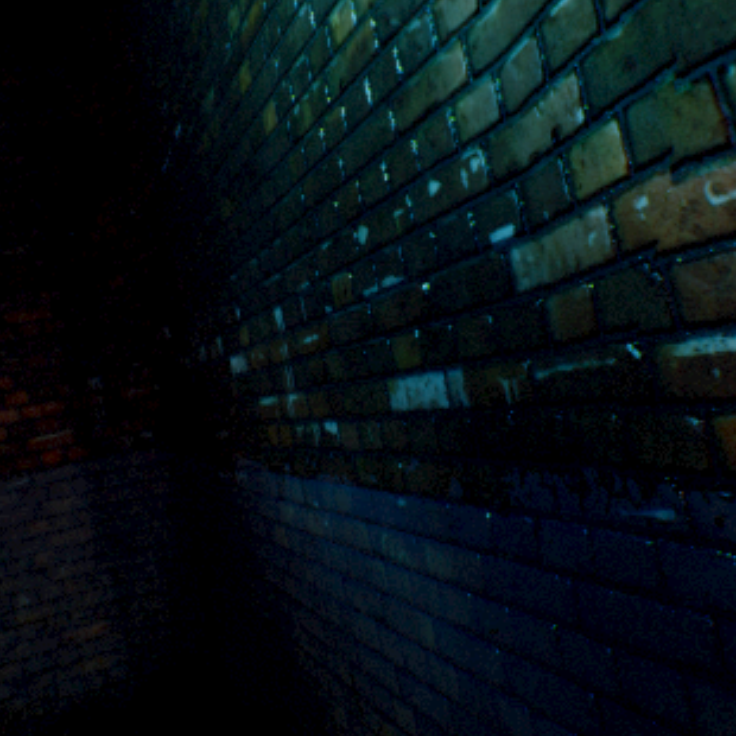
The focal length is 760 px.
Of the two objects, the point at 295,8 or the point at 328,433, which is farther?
the point at 328,433

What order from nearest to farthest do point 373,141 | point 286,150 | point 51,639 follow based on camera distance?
1. point 373,141
2. point 286,150
3. point 51,639

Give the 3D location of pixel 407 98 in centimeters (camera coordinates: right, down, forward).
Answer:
(7, -53, 148)

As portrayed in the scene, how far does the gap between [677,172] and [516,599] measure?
0.88m

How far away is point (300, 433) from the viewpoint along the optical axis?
7.97 feet

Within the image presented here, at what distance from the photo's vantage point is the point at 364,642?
2236mm

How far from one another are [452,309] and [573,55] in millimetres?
557

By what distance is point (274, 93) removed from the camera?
2112mm

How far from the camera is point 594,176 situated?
3.40ft

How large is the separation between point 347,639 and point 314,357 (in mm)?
885

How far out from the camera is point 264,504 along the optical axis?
2970 millimetres

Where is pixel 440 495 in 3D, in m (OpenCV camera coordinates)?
(0.15, 0.27, 1.66)

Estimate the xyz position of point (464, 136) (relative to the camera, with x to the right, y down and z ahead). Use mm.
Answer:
(167, -409, 1336)

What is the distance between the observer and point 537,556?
138 centimetres

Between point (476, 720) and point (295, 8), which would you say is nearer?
point (476, 720)

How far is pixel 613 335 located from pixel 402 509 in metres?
0.90

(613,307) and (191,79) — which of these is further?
(191,79)

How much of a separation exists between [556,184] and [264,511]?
2.15m

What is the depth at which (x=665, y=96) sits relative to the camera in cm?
88

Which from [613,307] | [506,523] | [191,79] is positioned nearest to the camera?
[613,307]

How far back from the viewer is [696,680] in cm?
109

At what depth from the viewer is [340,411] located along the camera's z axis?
2087 mm

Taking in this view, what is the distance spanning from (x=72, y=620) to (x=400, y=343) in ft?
11.6
